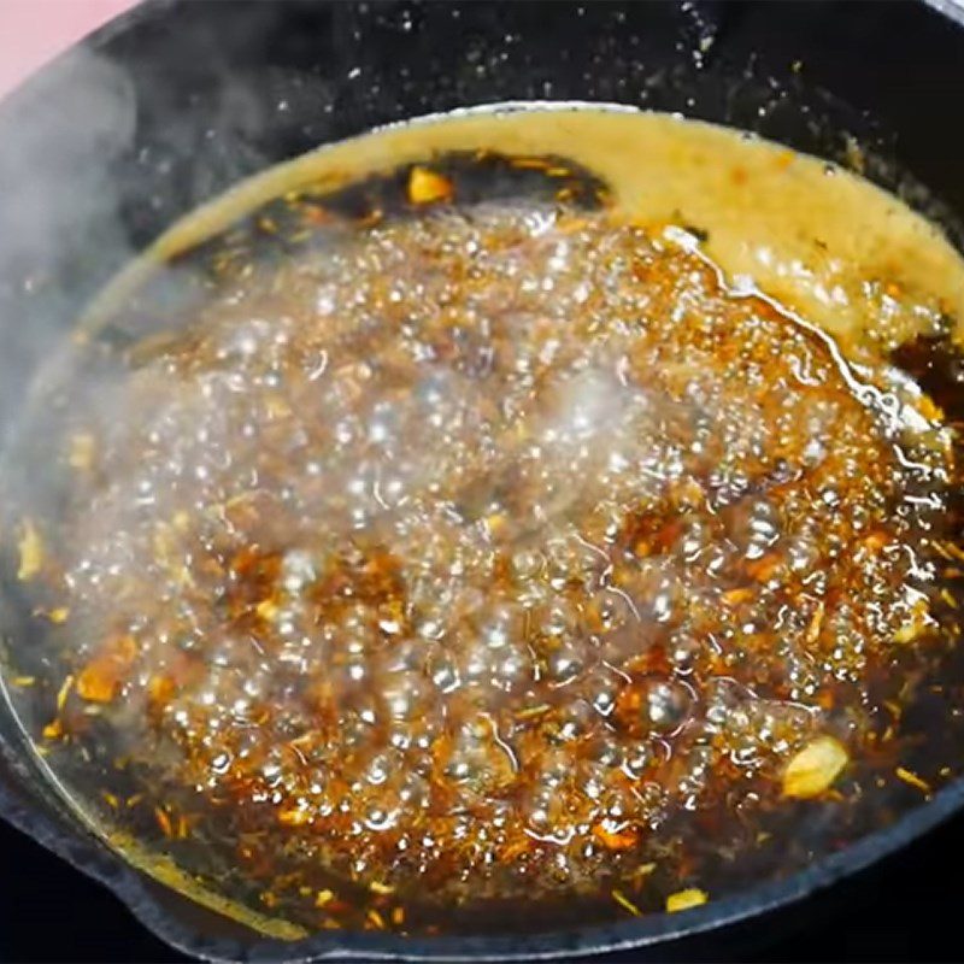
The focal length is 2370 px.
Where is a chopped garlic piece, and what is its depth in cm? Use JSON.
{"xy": [815, 768], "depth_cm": 46.9}
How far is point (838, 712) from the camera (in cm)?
47.7
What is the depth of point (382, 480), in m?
0.523
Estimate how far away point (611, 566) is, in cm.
49.9
